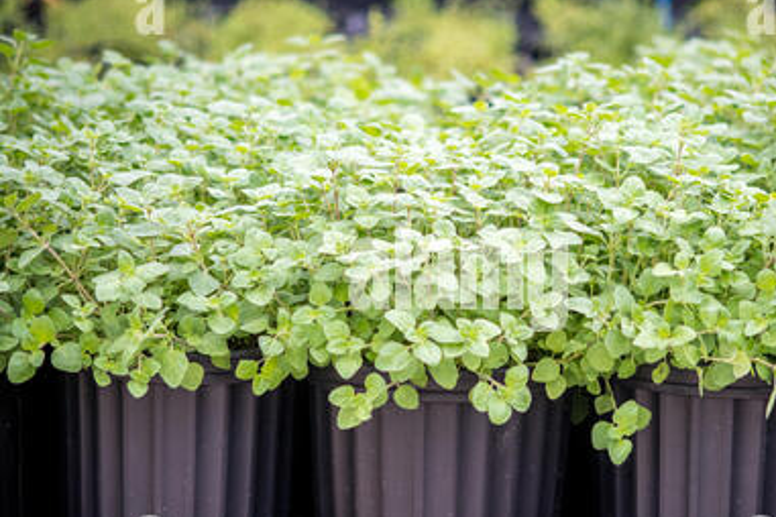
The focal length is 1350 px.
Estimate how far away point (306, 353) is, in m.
0.851
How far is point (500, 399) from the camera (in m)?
0.828
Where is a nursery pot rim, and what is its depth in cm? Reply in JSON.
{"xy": [730, 391], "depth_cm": 87.2}
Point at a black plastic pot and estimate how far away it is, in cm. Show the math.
Position in the image: (436, 491)
Endpoints: (318, 491), (559, 491)
Apparent size = 559 - 318 = 241 px
Physical size: about 16.0 cm
Depth = focal length * physical size / apparent size = 1350 * 16.0 / 241 = 89.6 cm
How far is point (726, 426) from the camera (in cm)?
88.0
